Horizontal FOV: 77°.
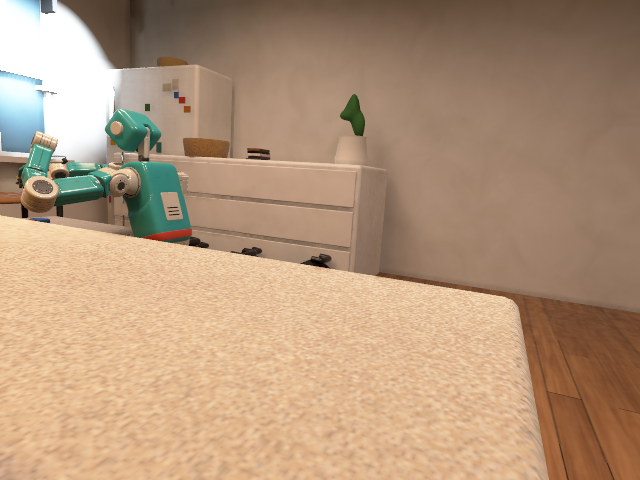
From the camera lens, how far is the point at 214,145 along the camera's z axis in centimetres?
338.4

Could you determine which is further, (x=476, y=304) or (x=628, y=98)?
(x=628, y=98)

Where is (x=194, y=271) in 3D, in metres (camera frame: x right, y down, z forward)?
(-0.144, 0.036, 0.460)

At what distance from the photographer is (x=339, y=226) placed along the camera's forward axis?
291.7cm

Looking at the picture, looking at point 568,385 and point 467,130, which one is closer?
point 568,385

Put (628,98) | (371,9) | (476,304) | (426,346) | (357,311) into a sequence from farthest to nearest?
1. (371,9)
2. (628,98)
3. (476,304)
4. (357,311)
5. (426,346)

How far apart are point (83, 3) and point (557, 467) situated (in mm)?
5274

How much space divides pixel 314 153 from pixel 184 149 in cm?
119.7

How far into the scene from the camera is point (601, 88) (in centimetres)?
292.7

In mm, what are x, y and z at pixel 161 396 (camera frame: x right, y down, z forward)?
(-82, 81, 207)

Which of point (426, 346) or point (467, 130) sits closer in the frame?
point (426, 346)

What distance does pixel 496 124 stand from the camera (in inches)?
127.15

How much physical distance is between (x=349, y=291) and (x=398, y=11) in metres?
3.669

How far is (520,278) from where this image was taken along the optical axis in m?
3.294

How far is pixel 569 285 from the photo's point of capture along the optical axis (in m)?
3.159

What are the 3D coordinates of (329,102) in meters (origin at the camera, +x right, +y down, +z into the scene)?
(0.089, -1.291, 3.769)

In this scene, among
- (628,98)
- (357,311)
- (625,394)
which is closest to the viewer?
(357,311)

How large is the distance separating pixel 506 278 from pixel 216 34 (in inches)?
145.30

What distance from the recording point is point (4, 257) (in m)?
0.468

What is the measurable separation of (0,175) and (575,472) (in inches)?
178.88

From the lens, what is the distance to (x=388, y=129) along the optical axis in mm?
3579

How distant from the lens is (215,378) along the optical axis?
228mm

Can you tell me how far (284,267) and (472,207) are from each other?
3175 millimetres
